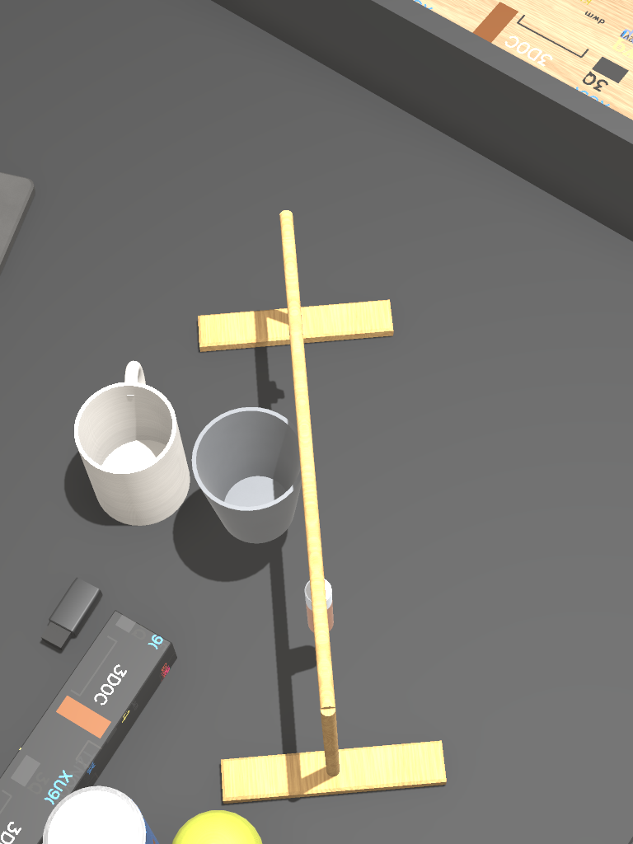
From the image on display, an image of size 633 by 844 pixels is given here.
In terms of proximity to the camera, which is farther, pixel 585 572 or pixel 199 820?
pixel 585 572

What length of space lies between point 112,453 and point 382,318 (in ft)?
0.81

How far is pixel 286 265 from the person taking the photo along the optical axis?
111.3cm

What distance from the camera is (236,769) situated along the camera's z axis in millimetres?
1108

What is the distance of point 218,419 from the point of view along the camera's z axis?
1103 millimetres

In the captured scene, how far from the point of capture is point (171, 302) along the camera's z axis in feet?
4.27

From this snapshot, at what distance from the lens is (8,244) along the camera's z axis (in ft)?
4.33

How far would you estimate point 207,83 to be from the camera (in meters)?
1.40

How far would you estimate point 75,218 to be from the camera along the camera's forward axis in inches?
52.84

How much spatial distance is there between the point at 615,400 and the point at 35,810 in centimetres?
55.0

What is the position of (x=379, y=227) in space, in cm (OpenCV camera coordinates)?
(5.4, -16.8, 132.8)

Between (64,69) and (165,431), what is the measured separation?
40.6 centimetres

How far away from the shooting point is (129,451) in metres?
1.23

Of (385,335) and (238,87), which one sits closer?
(385,335)

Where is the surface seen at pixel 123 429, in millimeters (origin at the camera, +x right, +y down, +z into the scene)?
(-152, 6, 1216)

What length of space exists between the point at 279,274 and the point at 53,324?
0.638 ft

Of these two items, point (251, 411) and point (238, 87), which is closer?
point (251, 411)

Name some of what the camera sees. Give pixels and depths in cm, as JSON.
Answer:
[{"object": "cup", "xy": [250, 471], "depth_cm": 117.0}]
